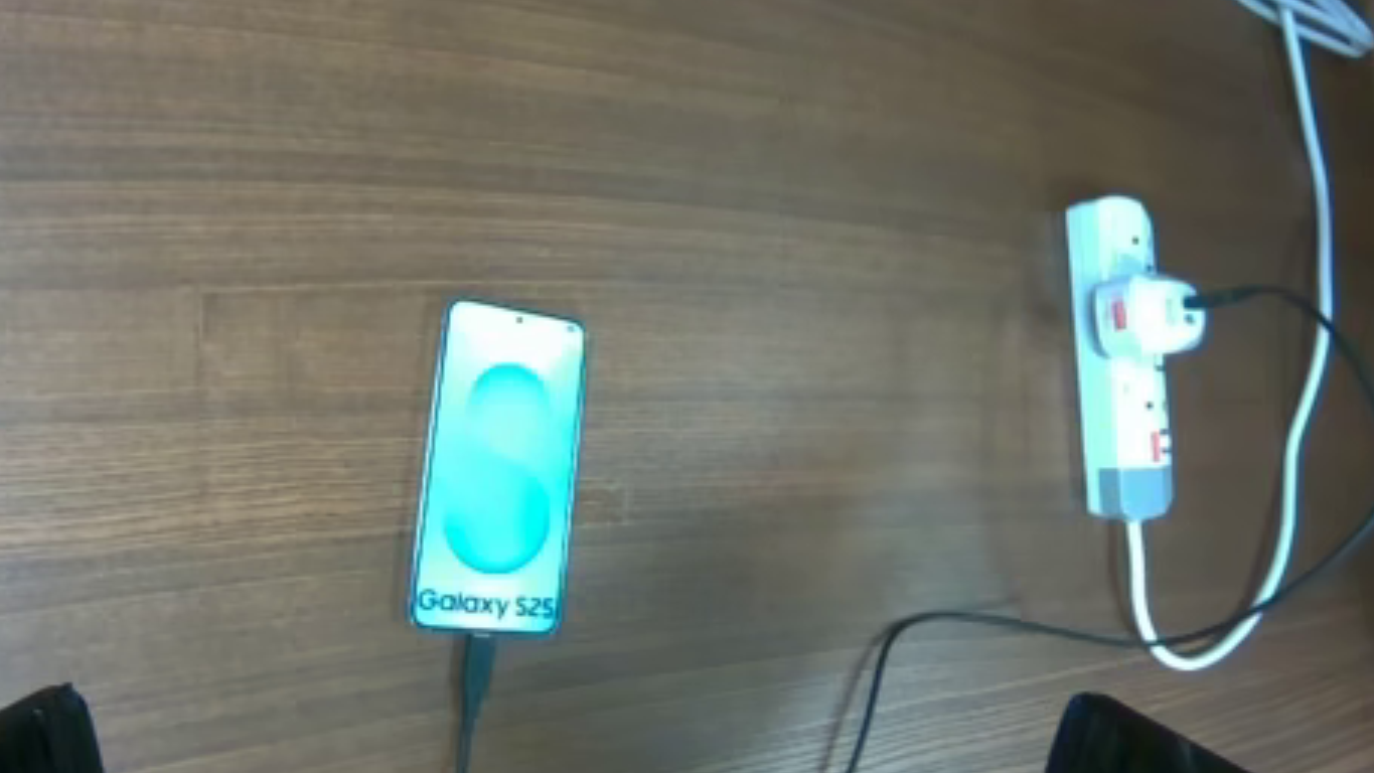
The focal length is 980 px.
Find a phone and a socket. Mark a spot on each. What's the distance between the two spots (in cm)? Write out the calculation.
Phone: pixel (508, 397), depth ≈ 44.5 cm
Socket: pixel (1112, 243), depth ≈ 61.9 cm
Offset across the image ≈ 38.2 cm
Depth offset = 61.9 - 44.5 = 17.4 cm
Distance = √(offset across the image² + depth offset²) = √(38.2² + 17.4²) = 42.0 cm
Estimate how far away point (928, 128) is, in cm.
58.8
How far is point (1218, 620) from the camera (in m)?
0.672
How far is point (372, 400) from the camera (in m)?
0.423
